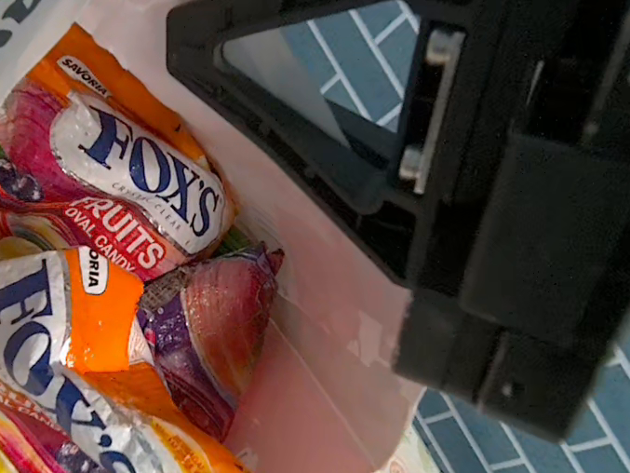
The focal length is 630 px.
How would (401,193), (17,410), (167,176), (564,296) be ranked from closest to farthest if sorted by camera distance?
1. (564,296)
2. (401,193)
3. (17,410)
4. (167,176)

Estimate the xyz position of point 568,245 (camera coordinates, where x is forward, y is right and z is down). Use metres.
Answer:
(0.094, 0.032, 0.002)

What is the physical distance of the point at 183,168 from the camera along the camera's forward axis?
202 mm

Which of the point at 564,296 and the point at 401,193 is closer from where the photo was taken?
the point at 564,296

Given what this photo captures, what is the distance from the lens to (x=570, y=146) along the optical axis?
0.090m

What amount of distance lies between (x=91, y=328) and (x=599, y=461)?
23.65 inches

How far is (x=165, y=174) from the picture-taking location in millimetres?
199

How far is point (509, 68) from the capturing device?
0.371 ft

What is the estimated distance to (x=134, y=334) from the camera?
0.640ft

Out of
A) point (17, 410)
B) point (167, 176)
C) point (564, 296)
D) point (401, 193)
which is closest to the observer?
point (564, 296)

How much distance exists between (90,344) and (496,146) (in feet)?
0.391

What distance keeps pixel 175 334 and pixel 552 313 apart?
0.134 metres

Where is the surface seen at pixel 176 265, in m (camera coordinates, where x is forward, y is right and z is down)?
(0.211, -0.050, 0.010)

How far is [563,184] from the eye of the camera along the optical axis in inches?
3.58

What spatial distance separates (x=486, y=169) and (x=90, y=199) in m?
0.121

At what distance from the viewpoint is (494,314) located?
101mm

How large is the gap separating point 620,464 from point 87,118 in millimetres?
614

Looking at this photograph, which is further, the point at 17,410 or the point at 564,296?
the point at 17,410

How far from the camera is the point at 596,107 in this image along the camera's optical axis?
8.7 centimetres

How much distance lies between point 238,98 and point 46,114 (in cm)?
7.3

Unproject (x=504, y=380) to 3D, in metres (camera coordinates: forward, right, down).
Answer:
(0.106, 0.028, 0.022)

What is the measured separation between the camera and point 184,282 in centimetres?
20.7
